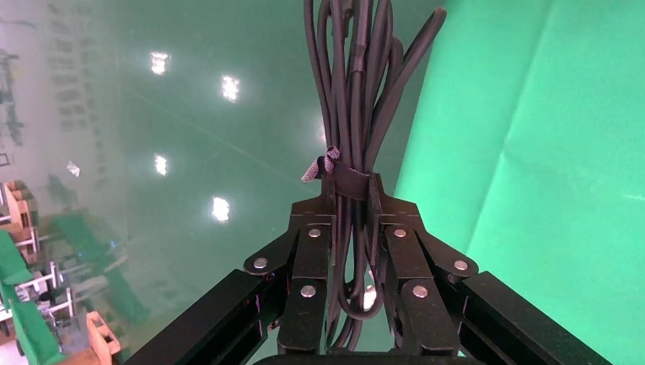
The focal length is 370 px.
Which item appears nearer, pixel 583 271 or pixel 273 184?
pixel 583 271

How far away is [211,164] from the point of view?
0.781 meters

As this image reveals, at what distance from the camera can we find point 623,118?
336 mm

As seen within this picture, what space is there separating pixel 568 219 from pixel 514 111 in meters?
0.129

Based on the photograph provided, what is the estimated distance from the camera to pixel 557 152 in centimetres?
37.7

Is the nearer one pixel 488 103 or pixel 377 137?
pixel 377 137

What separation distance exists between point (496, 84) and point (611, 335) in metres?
0.298

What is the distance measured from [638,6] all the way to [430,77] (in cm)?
19.8

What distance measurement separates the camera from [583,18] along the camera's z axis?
338 millimetres

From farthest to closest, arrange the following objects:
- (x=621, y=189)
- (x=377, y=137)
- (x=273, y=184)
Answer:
(x=273, y=184) > (x=621, y=189) > (x=377, y=137)

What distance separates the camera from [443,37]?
0.421 meters

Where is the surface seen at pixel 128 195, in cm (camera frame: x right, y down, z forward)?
(-57.3, 4.0, 109.5)

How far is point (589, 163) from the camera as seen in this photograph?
1.185 ft

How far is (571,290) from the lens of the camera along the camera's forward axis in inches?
15.68

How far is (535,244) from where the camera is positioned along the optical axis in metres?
0.411

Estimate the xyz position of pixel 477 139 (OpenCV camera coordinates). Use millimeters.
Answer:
(182, -51, 425)

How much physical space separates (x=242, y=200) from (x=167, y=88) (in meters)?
0.318

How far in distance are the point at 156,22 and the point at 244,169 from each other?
388mm

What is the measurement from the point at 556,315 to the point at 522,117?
23.1 cm

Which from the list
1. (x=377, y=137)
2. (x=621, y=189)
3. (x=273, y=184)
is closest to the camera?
(x=377, y=137)

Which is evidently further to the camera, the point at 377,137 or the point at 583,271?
the point at 583,271

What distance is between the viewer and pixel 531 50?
1.213ft

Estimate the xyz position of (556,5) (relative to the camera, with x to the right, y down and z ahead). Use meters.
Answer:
(0.228, -0.173, 0.348)
